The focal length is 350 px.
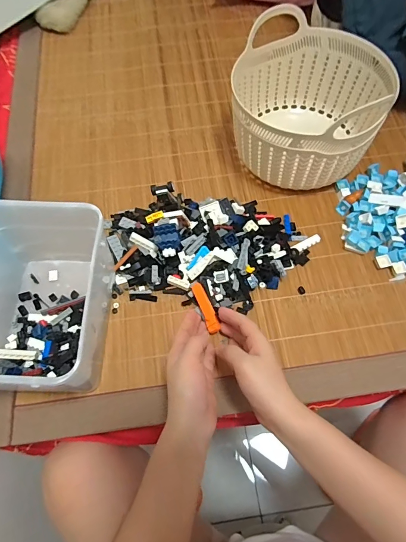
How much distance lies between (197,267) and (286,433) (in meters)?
0.251

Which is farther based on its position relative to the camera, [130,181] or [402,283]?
[130,181]

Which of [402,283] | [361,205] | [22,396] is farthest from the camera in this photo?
[361,205]

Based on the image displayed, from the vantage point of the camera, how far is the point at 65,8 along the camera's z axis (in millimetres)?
806

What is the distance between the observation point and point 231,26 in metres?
0.801

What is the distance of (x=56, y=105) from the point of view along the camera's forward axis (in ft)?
2.281

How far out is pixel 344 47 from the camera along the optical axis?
0.582m

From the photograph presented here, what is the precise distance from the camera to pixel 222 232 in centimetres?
51.9

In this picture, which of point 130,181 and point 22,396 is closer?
point 22,396

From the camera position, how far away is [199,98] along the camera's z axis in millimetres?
701

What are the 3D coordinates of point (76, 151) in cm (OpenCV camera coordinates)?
(-22.1, -20.5, 64.1)

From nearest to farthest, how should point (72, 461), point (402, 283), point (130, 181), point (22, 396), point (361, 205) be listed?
1. point (72, 461)
2. point (22, 396)
3. point (402, 283)
4. point (361, 205)
5. point (130, 181)

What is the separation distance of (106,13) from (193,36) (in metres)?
0.210

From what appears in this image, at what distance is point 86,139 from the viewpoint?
0.655 m

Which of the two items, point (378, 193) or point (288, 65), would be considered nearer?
point (378, 193)

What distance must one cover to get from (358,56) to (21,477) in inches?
30.87

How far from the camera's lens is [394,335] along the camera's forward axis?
459 millimetres

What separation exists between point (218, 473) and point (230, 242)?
588 millimetres

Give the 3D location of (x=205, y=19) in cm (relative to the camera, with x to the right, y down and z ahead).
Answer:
(0.7, -53.3, 81.5)

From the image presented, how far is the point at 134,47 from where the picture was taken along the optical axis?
781 millimetres

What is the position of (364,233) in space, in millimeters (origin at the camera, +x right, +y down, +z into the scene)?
(243, -54, 532)

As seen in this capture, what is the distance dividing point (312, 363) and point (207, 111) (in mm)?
496

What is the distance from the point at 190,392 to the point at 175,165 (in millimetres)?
412
